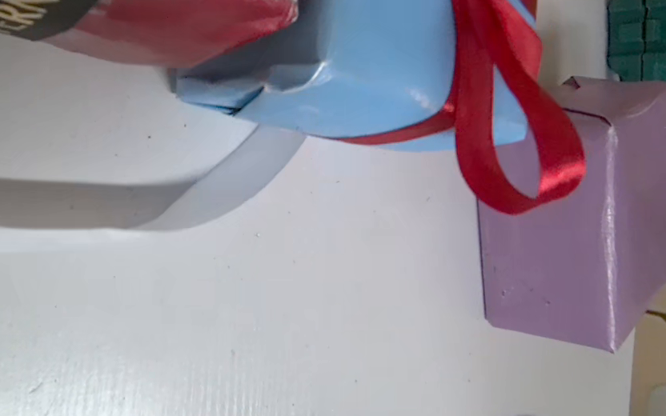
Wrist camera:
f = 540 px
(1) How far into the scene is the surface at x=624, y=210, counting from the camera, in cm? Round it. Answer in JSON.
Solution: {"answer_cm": 34}
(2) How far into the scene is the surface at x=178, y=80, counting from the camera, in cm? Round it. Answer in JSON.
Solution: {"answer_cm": 19}
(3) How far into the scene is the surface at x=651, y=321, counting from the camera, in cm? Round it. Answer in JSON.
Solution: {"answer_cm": 73}
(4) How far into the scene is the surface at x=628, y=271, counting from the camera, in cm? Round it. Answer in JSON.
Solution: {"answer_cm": 36}
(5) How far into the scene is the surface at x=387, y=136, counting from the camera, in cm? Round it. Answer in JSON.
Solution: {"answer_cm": 20}
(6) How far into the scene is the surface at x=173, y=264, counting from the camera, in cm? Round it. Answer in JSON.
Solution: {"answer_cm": 21}
